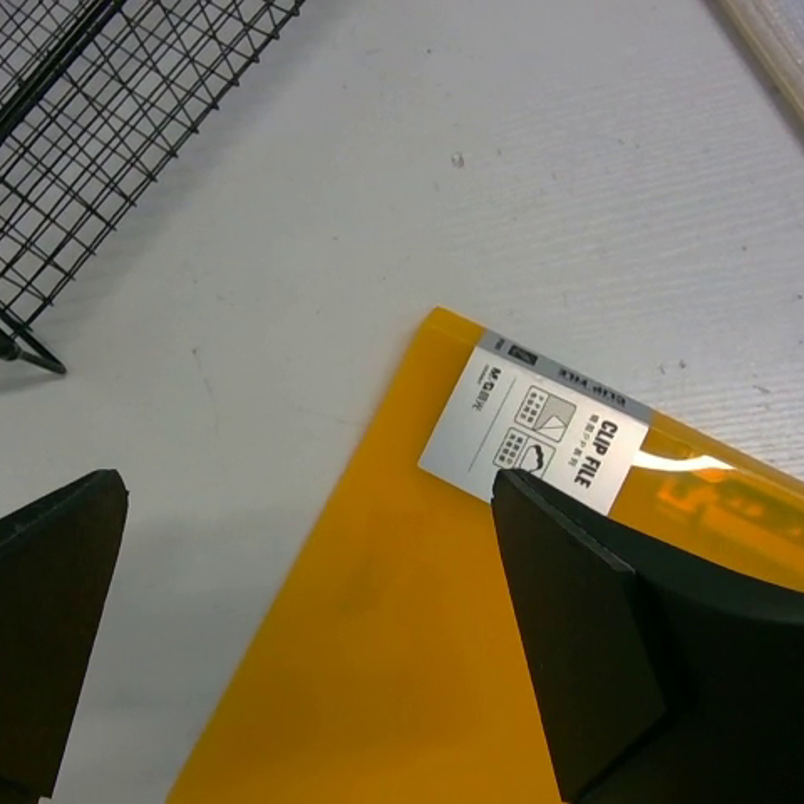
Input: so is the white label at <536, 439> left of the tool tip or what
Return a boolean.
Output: false
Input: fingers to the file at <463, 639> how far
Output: 13.4 centimetres
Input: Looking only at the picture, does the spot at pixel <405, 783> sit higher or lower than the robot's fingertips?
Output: lower
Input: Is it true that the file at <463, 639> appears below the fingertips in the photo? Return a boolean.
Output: true
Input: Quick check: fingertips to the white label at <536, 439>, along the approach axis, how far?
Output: 6.4 centimetres
